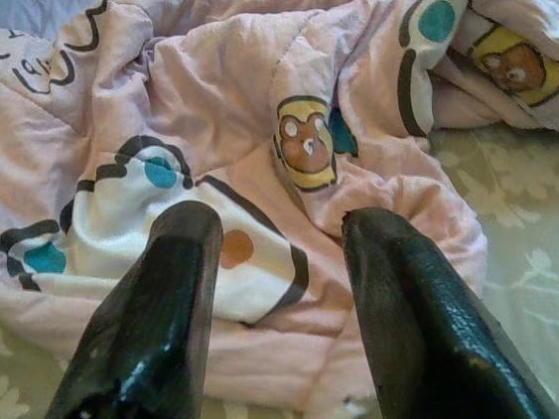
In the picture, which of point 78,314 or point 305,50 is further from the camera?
point 305,50

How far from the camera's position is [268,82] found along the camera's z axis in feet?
0.947

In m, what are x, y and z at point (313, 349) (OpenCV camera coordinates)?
(0.020, 0.086, 0.242)

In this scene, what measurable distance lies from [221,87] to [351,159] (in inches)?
4.46

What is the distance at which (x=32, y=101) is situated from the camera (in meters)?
0.280

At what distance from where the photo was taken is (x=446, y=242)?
0.774 ft

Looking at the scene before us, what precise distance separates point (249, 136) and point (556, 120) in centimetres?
25.4

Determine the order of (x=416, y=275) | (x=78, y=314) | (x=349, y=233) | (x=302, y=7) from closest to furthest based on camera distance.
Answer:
(x=416, y=275)
(x=349, y=233)
(x=78, y=314)
(x=302, y=7)

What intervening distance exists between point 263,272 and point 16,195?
17.5 cm

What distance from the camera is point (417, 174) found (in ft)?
0.945

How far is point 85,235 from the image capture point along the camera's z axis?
263mm

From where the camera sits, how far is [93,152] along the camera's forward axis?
0.277 m

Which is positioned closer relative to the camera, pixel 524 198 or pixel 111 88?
pixel 111 88

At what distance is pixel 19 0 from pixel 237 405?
42.4 centimetres

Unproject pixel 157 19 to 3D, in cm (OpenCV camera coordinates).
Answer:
(-9.6, -14.9, 30.6)

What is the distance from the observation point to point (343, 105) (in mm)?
309

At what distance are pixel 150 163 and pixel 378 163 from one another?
6.54 inches

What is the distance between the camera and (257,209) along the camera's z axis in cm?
28.9

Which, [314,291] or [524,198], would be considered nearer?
[314,291]

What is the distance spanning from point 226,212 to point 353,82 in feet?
0.461

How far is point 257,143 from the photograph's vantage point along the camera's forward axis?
303 mm

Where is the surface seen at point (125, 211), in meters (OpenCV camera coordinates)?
(-0.108, 0.002, 0.271)

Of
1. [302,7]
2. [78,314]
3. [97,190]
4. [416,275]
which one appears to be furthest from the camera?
[302,7]
